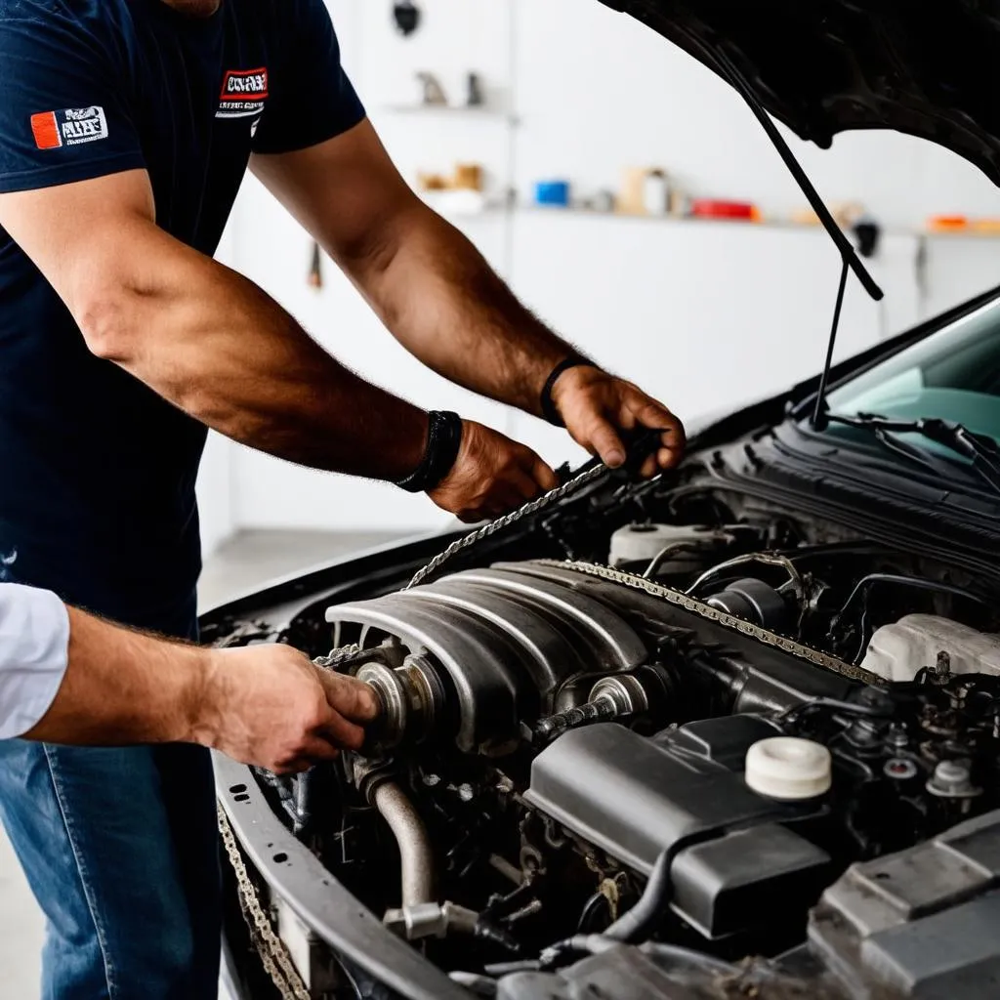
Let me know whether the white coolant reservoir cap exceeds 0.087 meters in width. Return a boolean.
False
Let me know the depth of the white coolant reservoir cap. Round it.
1.4 meters
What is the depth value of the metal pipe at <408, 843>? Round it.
1.6 meters
